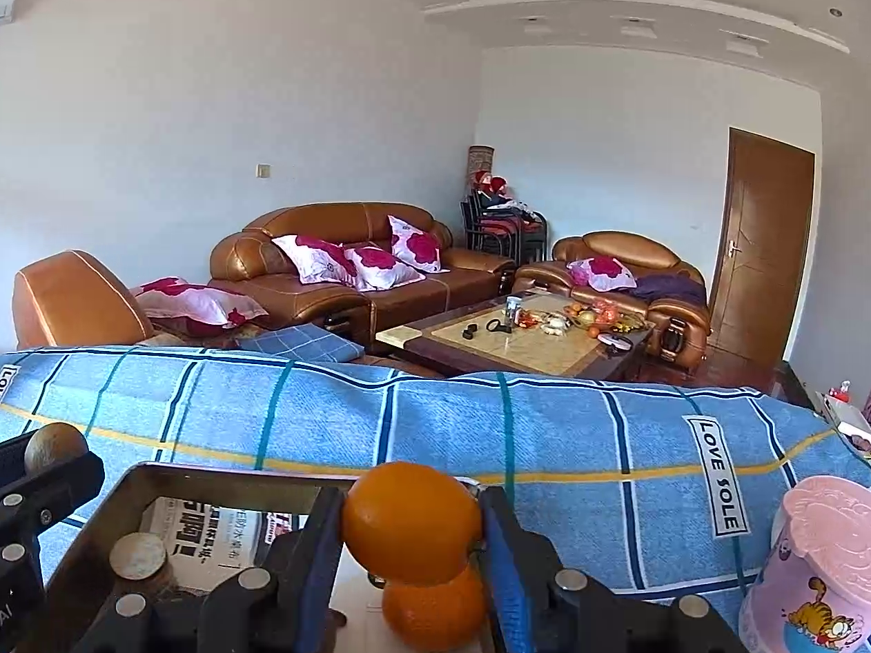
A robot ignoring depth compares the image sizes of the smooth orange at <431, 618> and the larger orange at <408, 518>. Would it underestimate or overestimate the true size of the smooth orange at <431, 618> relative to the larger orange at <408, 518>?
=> underestimate
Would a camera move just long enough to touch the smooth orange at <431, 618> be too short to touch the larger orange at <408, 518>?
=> no
